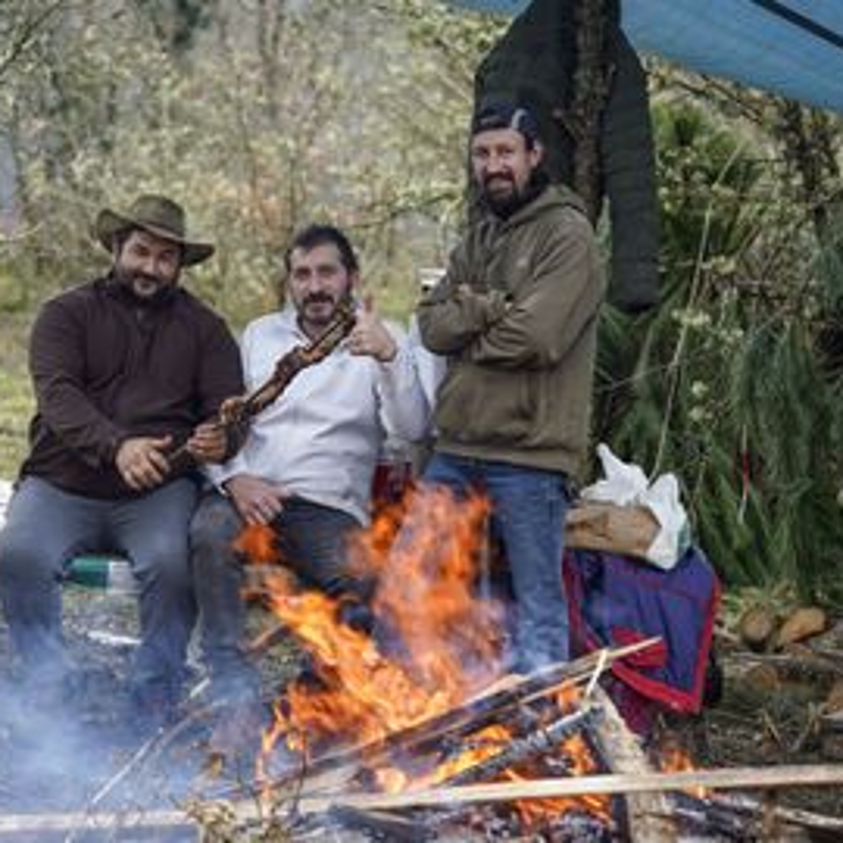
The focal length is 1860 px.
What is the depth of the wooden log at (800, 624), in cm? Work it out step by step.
Endpoints: (773, 641), (828, 617)
True size ≈ 20.7 cm
Apparent size = sqrt((828 - 773)^2 + (641 - 617)^2) = 60 px
Distance = focal length * true size / apparent size = 1860 * 20.7 / 60 = 641.7 cm
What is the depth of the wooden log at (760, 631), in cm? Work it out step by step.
Endpoints: (757, 605), (757, 651)
True size ≈ 15.7 cm
Apparent size = 651 - 605 = 46 px
Distance = focal length * true size / apparent size = 1860 * 15.7 / 46 = 634.8 cm
